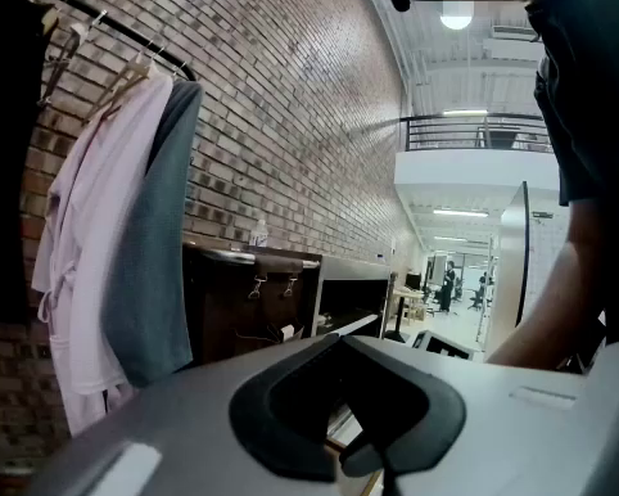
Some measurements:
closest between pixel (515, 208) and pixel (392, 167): pixel (515, 208)
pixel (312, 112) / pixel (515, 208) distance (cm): 184
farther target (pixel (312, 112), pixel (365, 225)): pixel (365, 225)
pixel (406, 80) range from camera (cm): 325
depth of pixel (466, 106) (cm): 298
